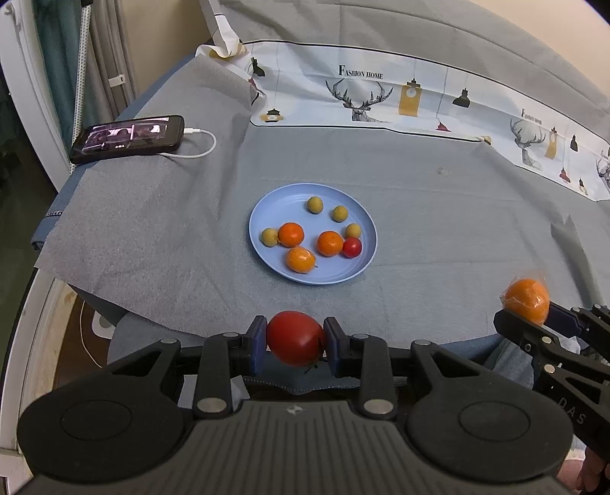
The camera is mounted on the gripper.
the light blue plate distance from lens:
18.6 inches
depth order the small red tomato at (352, 246) vs the grey cloth at (151, 234) - farther:
The small red tomato
range to the phone:
12.3 inches
the light blue plate width estimate:
7.8 inches
